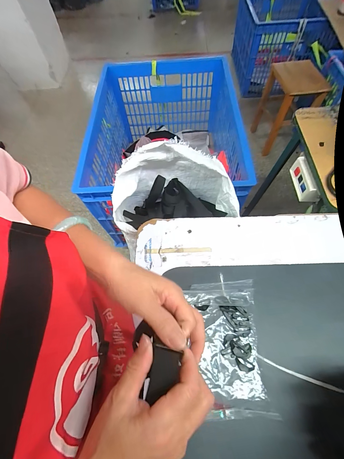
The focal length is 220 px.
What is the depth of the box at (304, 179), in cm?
55.1
